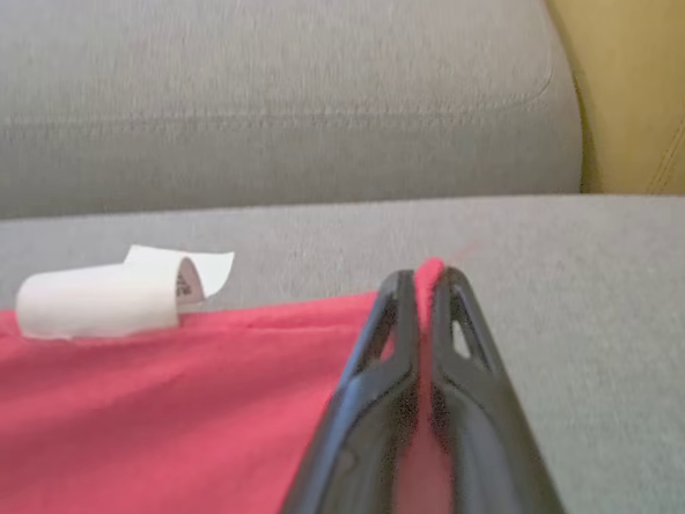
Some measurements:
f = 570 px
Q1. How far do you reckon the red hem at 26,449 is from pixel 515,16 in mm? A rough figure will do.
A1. 394 millimetres

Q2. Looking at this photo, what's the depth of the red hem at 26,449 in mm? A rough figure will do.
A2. 174 millimetres

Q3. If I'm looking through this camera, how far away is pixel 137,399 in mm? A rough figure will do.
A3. 177 millimetres

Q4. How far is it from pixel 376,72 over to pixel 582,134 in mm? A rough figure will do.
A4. 160 millimetres

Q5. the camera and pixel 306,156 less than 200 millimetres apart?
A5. nope

